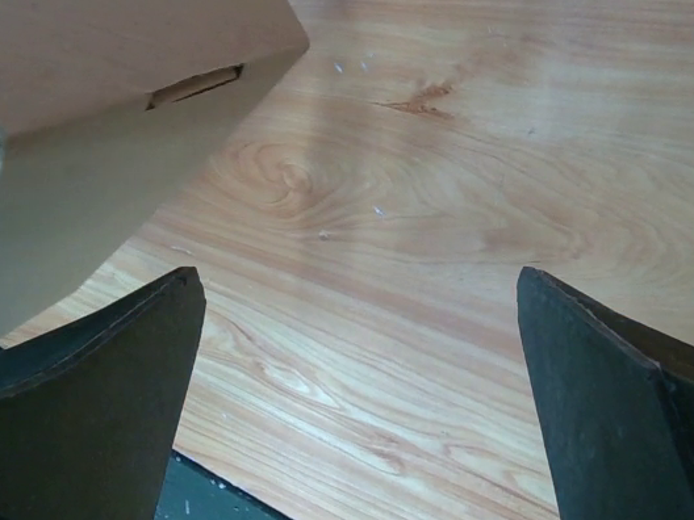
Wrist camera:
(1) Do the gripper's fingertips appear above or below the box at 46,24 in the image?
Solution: below
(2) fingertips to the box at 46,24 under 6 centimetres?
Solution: no
